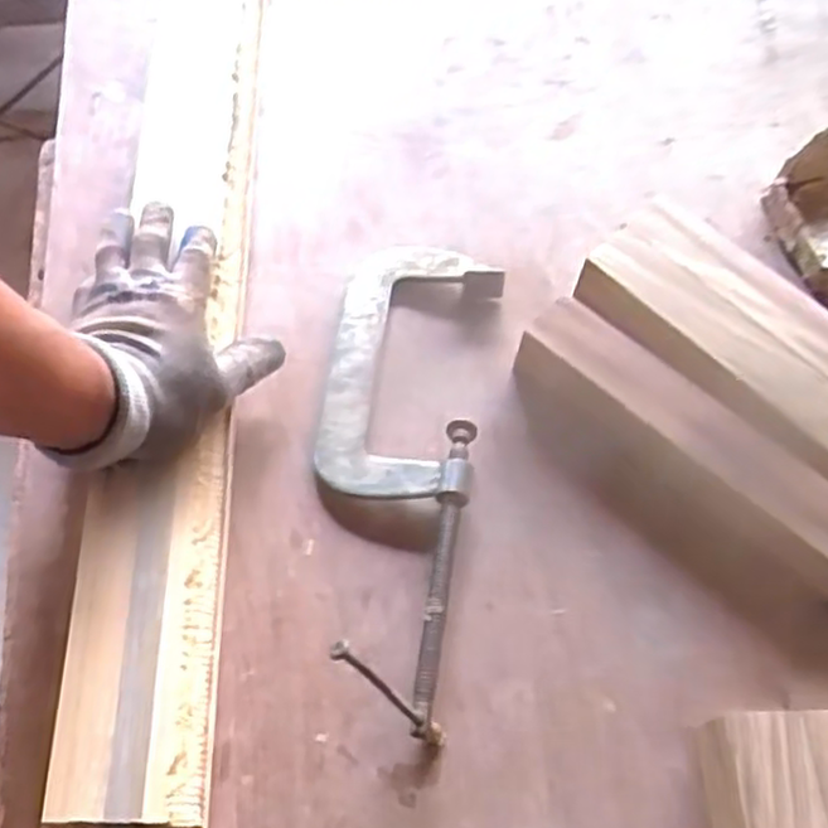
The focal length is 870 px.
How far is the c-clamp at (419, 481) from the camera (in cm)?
54.6
